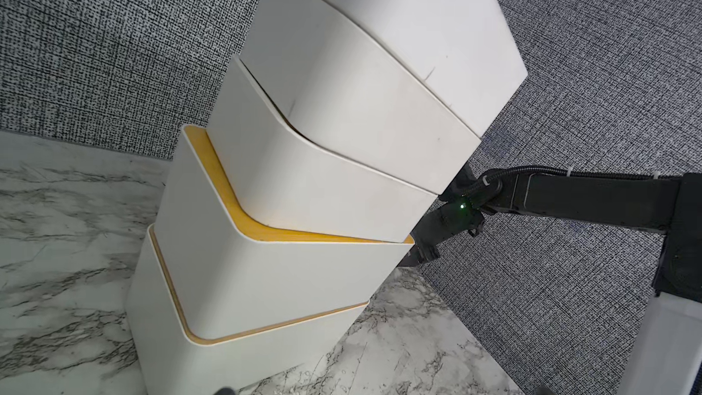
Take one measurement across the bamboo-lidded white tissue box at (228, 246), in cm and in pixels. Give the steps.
Actual size ≈ 18.4 cm
Opposite edges: (159, 211), (344, 307)
Size in the image = sqrt((344 - 159)^2 + (307 - 211)^2) = 208 px
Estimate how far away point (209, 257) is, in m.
0.192
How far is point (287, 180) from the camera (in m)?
0.177
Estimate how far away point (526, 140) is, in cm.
69.8
